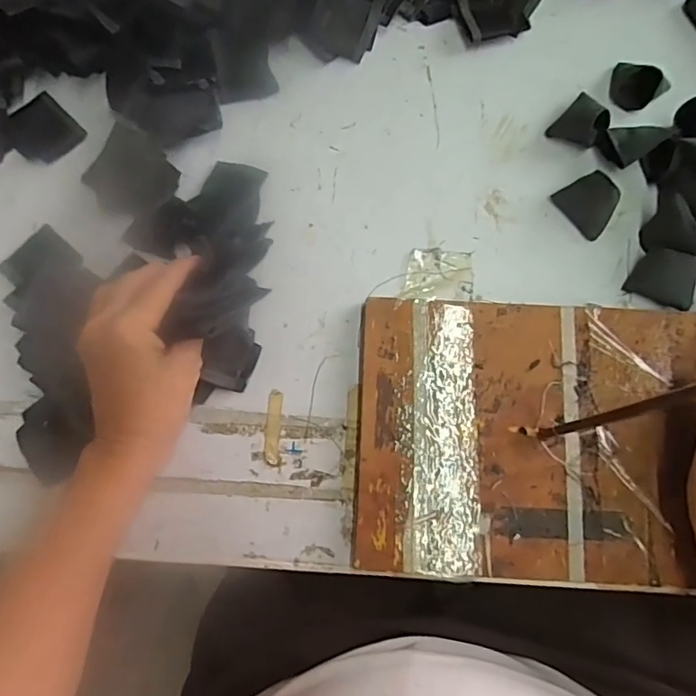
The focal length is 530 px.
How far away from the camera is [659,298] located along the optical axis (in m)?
0.37

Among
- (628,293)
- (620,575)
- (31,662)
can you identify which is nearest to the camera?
(31,662)

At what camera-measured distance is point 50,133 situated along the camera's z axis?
1.339ft

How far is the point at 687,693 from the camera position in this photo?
347mm

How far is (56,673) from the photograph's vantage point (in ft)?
0.91

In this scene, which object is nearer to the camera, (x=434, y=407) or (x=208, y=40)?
(x=434, y=407)

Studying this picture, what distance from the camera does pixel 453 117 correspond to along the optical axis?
41.1 cm

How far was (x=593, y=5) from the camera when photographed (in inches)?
17.16

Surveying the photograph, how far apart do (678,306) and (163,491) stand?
369mm

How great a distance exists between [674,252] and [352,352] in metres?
0.23

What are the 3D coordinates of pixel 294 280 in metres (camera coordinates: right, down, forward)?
(-0.038, -0.048, 0.380)

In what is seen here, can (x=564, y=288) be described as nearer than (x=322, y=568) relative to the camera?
No

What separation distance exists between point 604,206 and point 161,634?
47.2cm

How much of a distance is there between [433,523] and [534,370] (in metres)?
0.12

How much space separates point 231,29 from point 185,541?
375mm

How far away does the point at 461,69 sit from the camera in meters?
0.42

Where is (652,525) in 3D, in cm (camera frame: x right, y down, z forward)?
(19.1, 11.1, 33.2)

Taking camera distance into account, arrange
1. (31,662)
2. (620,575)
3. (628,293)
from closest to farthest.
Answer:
(31,662), (620,575), (628,293)

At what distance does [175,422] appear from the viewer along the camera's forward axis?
1.041 ft

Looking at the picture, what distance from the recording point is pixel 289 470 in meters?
0.35

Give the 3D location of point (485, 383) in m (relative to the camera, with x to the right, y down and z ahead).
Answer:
(0.092, 0.024, 0.353)

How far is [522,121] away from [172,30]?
0.27 m

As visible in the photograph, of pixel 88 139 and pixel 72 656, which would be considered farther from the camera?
pixel 88 139
